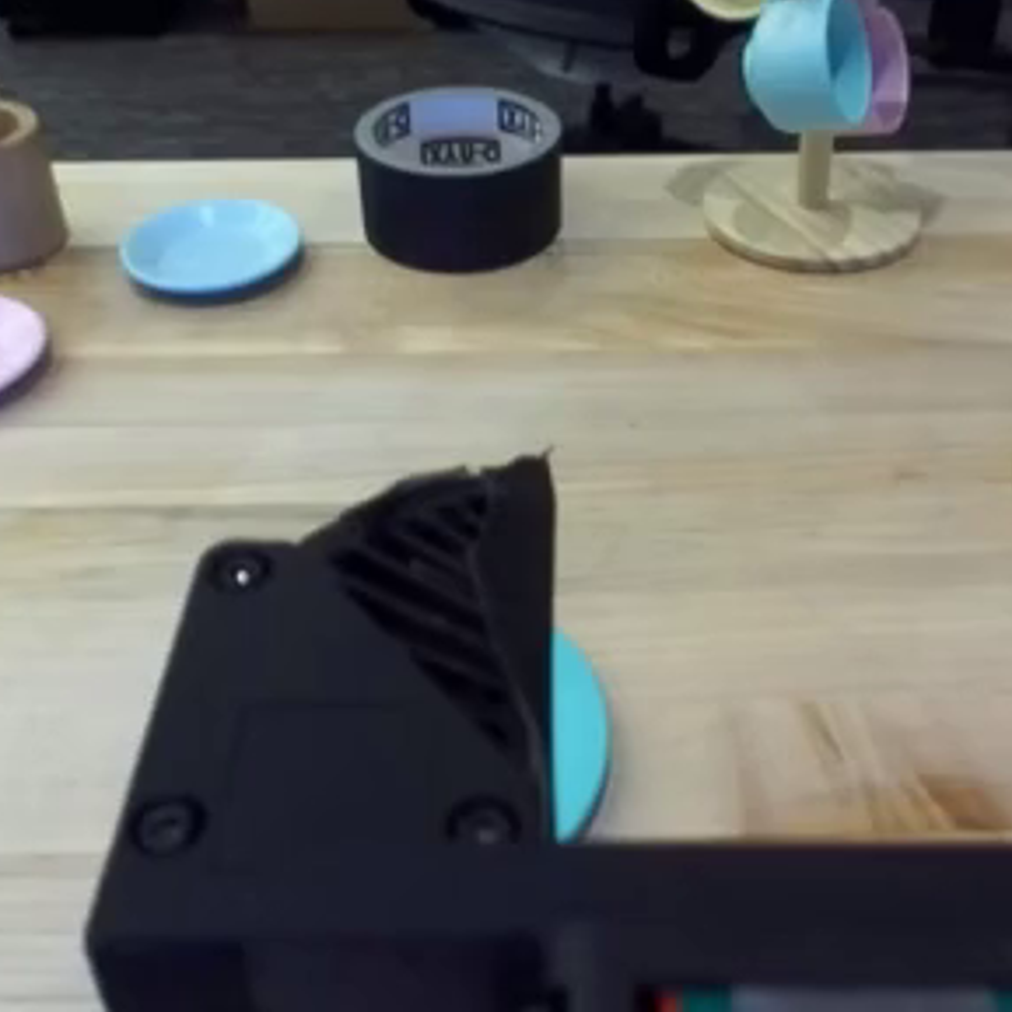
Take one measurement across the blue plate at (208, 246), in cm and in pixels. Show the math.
Real span: about 7.9 cm
Edges: (120, 248), (299, 248)
Span in pixels = 299 - 120 = 179 px
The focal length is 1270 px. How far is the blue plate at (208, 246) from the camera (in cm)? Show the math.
Depth = focal length * real span / span in pixels = 1270 * 7.9 / 179 = 56.1 cm
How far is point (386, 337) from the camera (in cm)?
52.9
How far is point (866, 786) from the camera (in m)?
0.349
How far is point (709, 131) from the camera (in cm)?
235.3
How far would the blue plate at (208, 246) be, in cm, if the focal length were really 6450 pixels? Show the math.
Depth = focal length * real span / span in pixels = 6450 * 7.9 / 179 = 284.7 cm
